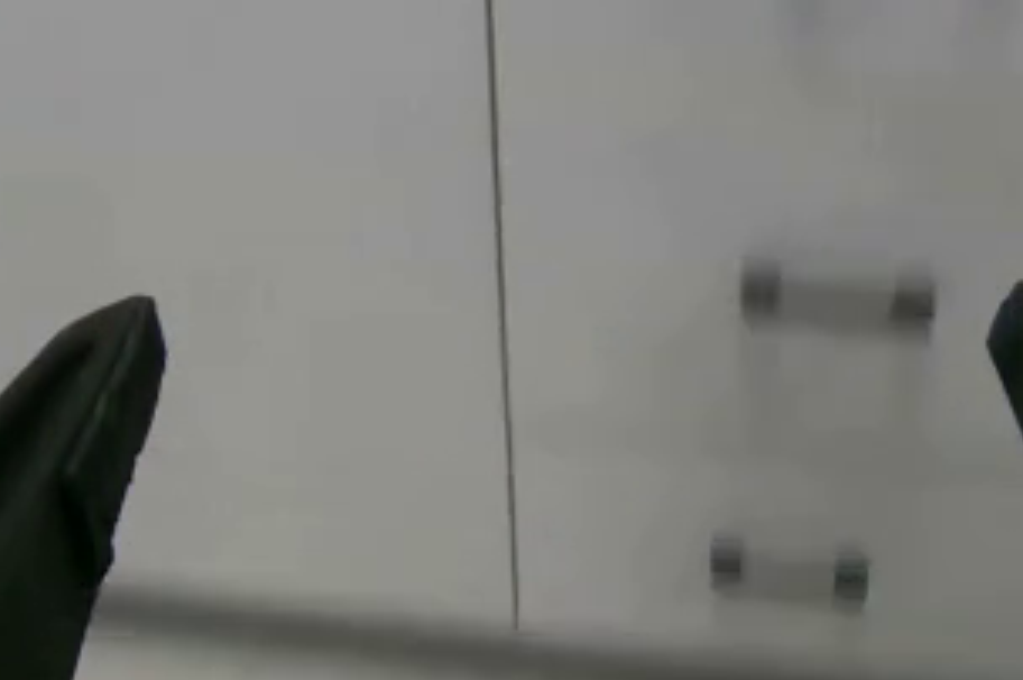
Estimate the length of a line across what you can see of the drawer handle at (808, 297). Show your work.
Real span ≈ 10.4 cm
Edge pixels: (738, 293), (933, 306)
Span in the image = √((933 - 738)² + (306 - 293)²) = 195 px
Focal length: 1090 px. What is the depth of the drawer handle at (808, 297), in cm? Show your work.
Depth = focal length × real span / span in the image = 1090 × 10.4 / 195 = 58.1 cm
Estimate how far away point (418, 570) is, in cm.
78.6
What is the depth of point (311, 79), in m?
0.582
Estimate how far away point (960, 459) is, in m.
0.647
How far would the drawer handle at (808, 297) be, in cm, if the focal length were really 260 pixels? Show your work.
Depth = focal length × real span / span in the image = 260 × 10.4 / 195 = 13.9 cm
